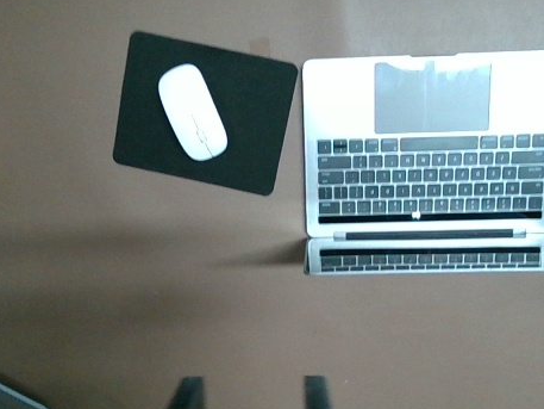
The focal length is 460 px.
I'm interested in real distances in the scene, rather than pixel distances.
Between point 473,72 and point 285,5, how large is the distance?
0.763ft

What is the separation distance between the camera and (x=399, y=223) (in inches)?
22.29

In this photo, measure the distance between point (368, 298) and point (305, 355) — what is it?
0.376 ft

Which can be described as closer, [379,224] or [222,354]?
[379,224]

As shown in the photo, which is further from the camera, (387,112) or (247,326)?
(247,326)

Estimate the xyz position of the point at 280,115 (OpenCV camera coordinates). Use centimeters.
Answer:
(1.0, -10.7, 56.4)

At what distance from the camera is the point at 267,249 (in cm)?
58.9

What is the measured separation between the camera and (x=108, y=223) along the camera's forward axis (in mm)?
600

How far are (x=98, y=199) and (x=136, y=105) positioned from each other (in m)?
0.130

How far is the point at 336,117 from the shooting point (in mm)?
556

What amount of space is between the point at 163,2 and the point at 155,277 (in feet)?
1.107

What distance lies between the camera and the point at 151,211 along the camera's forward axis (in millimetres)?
594

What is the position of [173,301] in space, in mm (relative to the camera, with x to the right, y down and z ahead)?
(-131, 128, 608)

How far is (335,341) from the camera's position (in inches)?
23.56

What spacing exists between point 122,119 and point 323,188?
26.3 centimetres

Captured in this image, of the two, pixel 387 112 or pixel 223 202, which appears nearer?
pixel 387 112

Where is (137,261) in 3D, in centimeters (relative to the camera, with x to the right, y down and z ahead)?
(-17.6, 7.5, 60.4)

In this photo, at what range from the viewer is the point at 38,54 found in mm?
578

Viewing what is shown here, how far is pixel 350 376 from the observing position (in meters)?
0.604

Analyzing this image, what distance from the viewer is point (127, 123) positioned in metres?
0.580

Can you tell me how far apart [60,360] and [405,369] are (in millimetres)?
472
